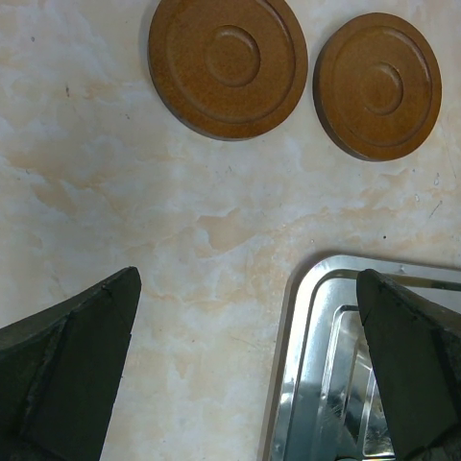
Query: The brown coaster at pixel (229, 58) within 30 cm of the fingers' ends? Format: JSON
Result: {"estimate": true}
